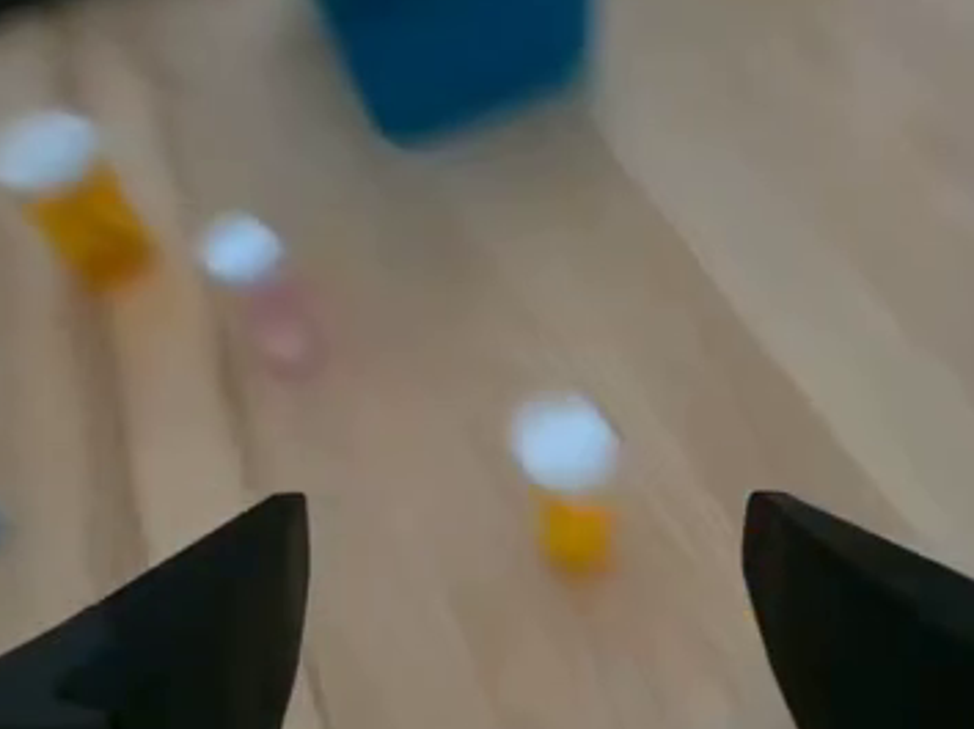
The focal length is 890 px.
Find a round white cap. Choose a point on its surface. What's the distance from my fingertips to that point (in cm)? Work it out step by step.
Where the fingertips would meet: pixel (526, 525), depth: about 10.9 cm
Round white cap: pixel (243, 246), depth: about 31.5 cm
Ahead = object depth - fingertip depth = 31.5 - 10.9 = 20.6 cm
Right of the fingertips: about -8.0 cm
Down from the fingertips: about -6.3 cm
Total distance = sqrt(ahead^2 + right^2 + down^2) = sqrt(20.6^2 + (-8.0)^2 + (-6.3)^2) = 23.0 cm
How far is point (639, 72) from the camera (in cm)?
42.8
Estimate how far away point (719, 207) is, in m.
0.366
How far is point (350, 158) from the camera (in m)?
0.428
